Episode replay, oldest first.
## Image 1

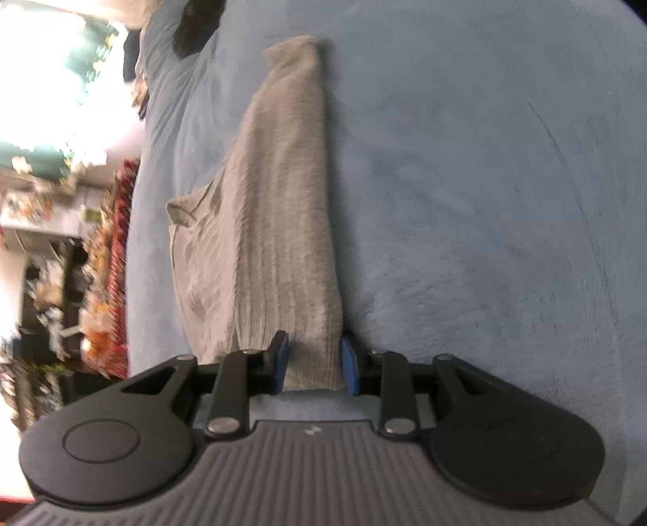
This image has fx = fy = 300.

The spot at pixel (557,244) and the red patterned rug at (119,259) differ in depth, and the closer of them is the spot at pixel (557,244).
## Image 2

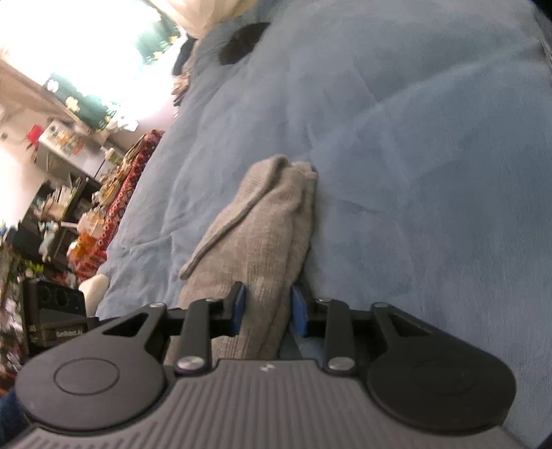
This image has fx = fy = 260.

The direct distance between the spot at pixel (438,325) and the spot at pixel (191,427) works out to 10.5 cm.
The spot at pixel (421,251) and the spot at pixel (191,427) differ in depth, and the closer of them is the spot at pixel (191,427).
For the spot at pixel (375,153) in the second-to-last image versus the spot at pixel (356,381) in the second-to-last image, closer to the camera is the spot at pixel (356,381) in the second-to-last image.
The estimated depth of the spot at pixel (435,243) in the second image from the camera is 10.7 cm.
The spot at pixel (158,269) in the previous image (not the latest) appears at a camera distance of 39.9 cm.
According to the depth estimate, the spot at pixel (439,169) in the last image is 11.5 cm from the camera.
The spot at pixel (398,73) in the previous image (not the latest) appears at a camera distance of 14.2 cm.
